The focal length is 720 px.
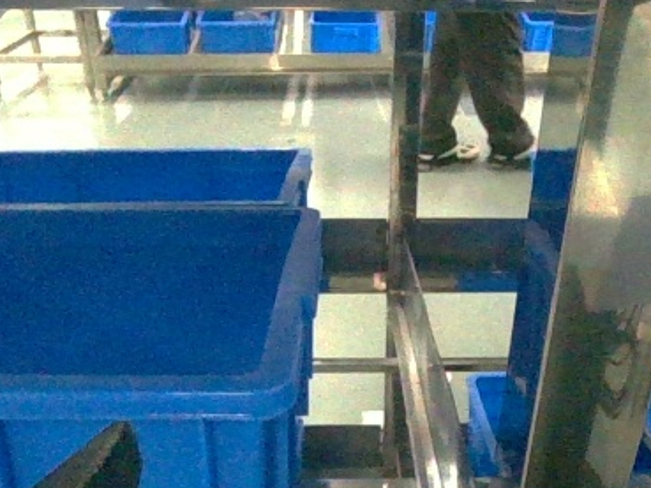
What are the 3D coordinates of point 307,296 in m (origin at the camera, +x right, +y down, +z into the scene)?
(-0.010, 0.032, 0.432)

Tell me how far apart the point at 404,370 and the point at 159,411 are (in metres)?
0.49

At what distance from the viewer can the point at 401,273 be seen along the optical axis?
3.093 feet

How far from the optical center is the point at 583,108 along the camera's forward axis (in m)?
0.17

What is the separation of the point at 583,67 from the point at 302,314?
0.904 feet

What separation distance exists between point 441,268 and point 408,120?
232 mm

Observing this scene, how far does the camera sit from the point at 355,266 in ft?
3.37

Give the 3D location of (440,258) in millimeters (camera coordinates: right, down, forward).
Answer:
(167, 21, 1035)

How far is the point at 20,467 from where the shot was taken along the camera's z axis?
34.5 cm

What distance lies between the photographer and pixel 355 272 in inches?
40.37

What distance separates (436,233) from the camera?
1.02 metres

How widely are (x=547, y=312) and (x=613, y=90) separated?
6.8 cm

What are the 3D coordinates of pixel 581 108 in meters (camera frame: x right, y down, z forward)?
(0.063, -0.034, 0.174)

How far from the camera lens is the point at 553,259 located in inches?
7.86

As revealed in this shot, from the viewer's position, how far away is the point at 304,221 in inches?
23.59

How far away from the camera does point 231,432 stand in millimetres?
338

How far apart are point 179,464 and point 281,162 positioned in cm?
64.3
